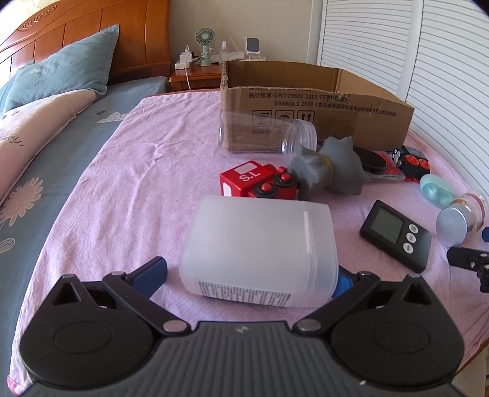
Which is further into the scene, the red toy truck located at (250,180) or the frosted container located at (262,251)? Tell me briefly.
the red toy truck
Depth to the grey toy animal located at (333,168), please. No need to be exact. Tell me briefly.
Maybe 18 cm.
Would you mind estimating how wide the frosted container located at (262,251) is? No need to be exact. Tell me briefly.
Maybe 8 cm.
